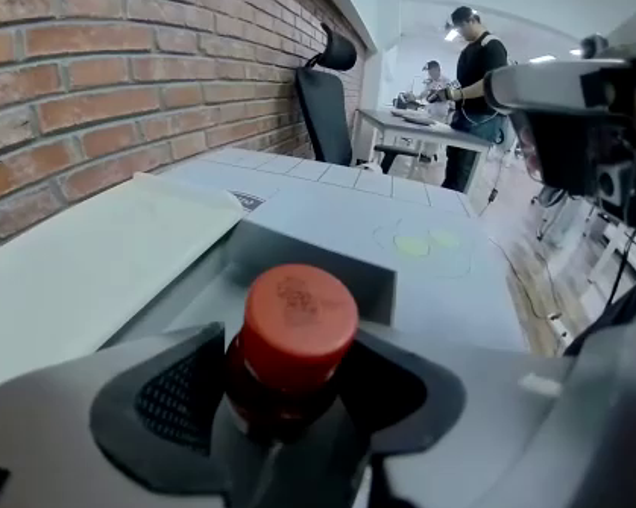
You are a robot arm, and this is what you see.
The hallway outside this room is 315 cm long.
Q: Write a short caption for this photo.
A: Robot gripper holding a red-capped bottle
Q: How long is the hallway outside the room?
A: 315 cm
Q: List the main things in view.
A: Gripper, red-capped bottle, grey box, white table, brick wall, chair, two people
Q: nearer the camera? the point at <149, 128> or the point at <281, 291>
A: the point at <281, 291>
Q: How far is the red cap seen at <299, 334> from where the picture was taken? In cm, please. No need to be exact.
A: ~7 centimeters
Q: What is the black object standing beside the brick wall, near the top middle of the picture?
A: It is an office chair with a headrest.
